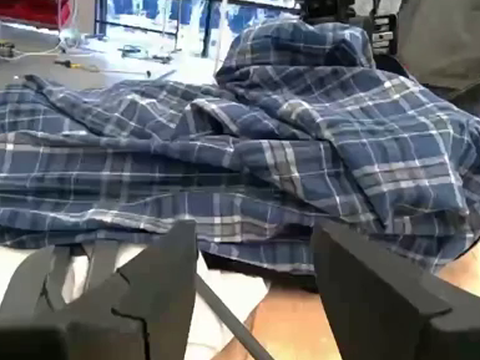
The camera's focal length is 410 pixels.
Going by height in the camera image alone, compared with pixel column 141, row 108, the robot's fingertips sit lower.
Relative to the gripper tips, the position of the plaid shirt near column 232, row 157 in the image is higher.
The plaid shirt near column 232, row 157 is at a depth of 0.39 m.
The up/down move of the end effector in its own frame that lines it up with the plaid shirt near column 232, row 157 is 0.06 m down.
